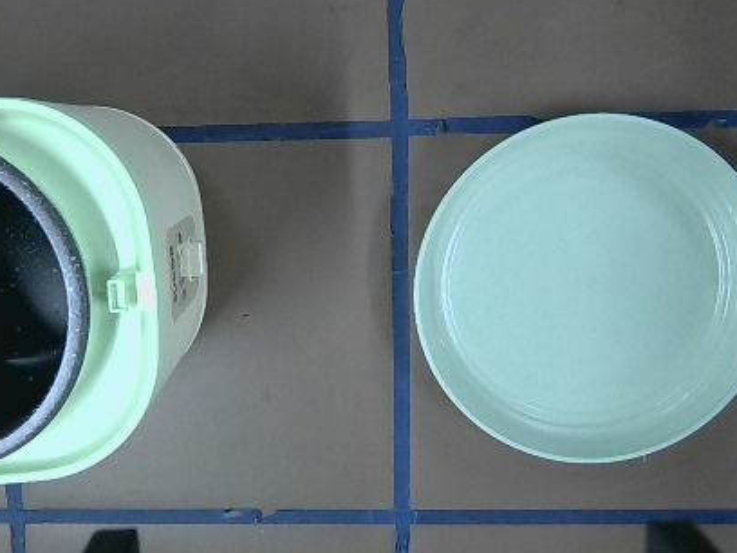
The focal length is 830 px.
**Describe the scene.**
A round, pale green plate sits on the right of a brownish-grey surface marked with a grid of blue tape. On the left, partly cut off by the edge, is what looks like a rice cooker with a pale green rim and a dark speckled inner pot. Two dark gripper tips show at the bottom edge.

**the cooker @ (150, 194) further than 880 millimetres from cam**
No

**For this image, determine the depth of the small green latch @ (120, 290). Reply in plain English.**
That's 323 millimetres.

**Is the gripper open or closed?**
The gripper looks open, with its dark tips far apart at the bottom edge.

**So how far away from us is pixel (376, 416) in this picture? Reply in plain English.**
Around 516 millimetres.

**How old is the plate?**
Can't tell from the photo.

